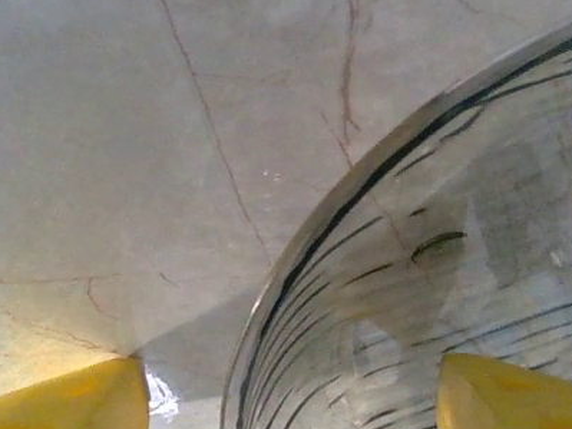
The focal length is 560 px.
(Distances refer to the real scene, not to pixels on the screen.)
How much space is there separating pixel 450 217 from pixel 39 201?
5.9 cm

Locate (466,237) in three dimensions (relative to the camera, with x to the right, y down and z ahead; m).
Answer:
(0.028, 0.004, 0.089)

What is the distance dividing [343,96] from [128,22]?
2.8 centimetres

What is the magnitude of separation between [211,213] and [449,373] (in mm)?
43

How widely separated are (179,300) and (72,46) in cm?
4.1

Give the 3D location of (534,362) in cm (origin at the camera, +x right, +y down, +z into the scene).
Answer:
(4.7, 2.8, 10.8)

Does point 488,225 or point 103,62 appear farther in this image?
point 488,225

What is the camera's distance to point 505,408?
72mm

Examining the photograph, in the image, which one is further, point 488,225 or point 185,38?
point 488,225

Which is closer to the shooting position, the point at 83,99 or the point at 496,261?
the point at 83,99

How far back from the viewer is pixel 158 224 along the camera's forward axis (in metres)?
0.08

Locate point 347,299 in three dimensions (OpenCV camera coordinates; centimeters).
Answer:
(1.0, 1.3, 9.1)

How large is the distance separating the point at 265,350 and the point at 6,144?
50 millimetres

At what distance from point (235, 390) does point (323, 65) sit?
0.190 ft

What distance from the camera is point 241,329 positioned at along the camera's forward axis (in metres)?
0.09

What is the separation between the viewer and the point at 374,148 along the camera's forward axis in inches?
3.08

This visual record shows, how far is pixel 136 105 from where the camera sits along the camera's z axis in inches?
2.74

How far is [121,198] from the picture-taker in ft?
0.25

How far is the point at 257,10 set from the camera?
0.216ft

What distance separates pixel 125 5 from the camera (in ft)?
0.21

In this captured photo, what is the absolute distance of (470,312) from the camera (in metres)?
0.10
